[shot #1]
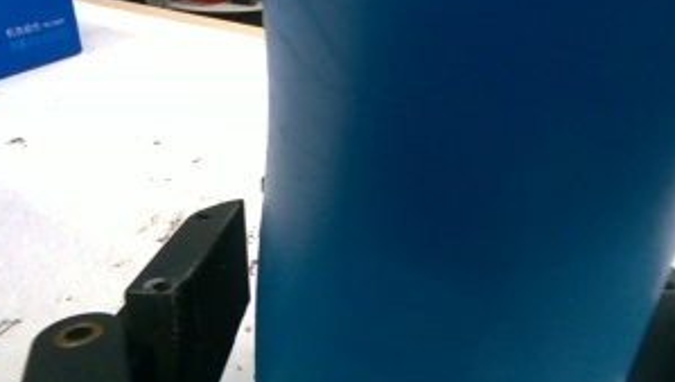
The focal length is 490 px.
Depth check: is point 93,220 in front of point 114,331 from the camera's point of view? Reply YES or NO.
NO

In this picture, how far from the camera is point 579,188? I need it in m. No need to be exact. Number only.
0.05

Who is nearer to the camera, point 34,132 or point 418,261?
point 418,261

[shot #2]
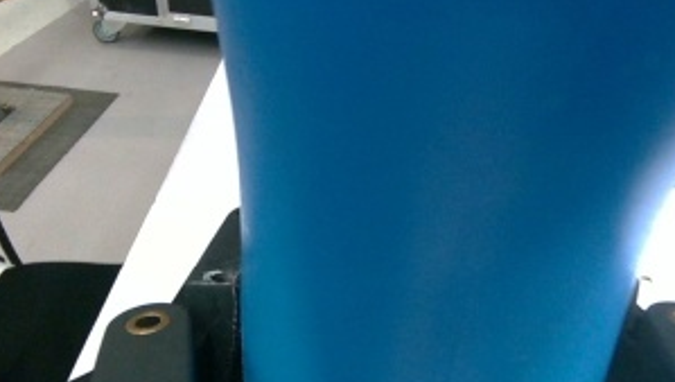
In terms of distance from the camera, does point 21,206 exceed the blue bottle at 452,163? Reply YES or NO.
YES

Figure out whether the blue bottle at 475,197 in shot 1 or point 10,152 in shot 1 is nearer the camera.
blue bottle at 475,197 in shot 1

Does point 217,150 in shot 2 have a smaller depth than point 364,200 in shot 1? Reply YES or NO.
NO

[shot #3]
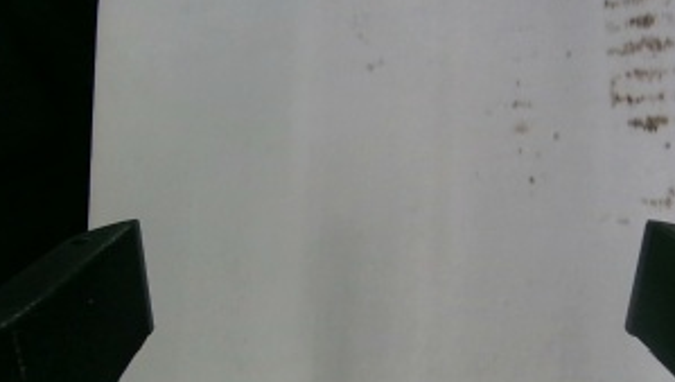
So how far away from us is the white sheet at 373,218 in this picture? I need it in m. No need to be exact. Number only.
0.21

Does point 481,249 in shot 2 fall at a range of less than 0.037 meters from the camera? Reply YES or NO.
NO

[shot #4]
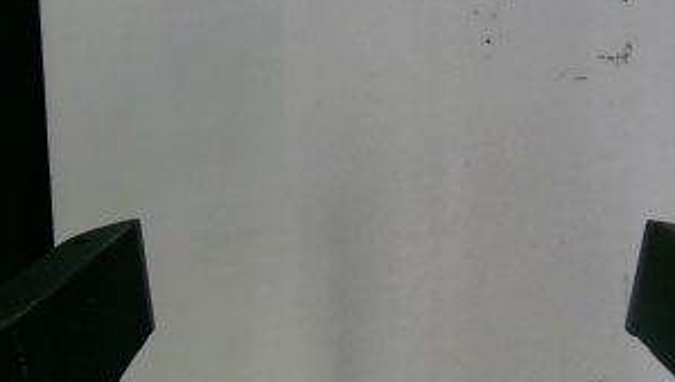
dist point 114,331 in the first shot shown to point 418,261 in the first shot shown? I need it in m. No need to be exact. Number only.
0.04

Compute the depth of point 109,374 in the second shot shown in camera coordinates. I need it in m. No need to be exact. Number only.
0.06

